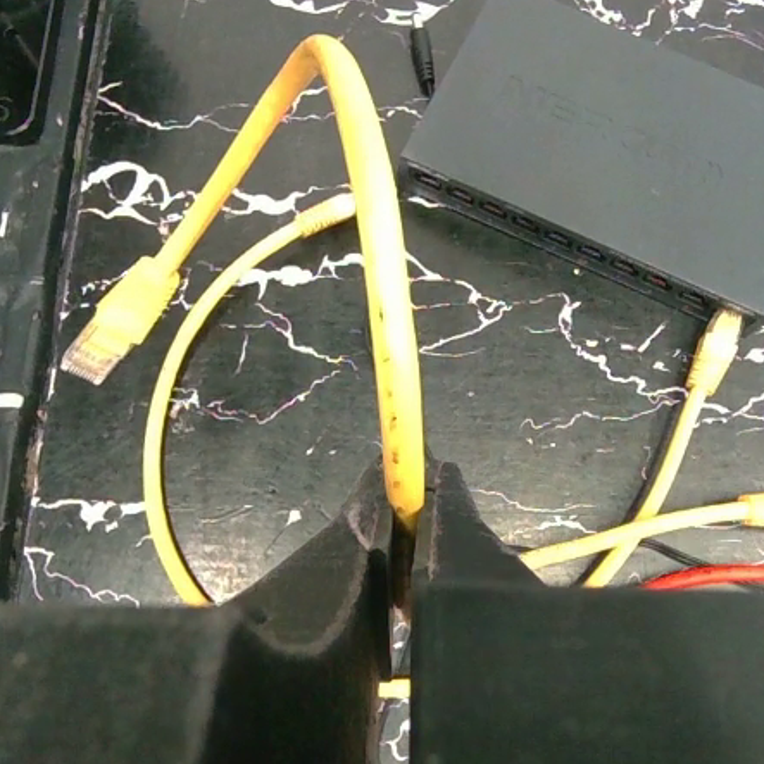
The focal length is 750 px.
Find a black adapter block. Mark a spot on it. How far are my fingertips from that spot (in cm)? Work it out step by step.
Where the fingertips would meet: at (413, 477), depth ≈ 14.9 cm
Black adapter block: at (595, 144), depth ≈ 30.1 cm
Ahead = object depth - fingertip depth = 30.1 - 14.9 = 15.2 cm
Right of the fingertips ≈ 6.5 cm
Down from the fingertips ≈ -11.6 cm
Distance = sqrt(ahead^2 + right^2 + down^2) = sqrt(15.2^2 + 6.5^2 + (-11.6)^2) = 20.2 cm
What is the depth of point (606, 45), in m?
0.31
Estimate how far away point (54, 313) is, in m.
0.30
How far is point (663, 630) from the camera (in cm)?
3.3
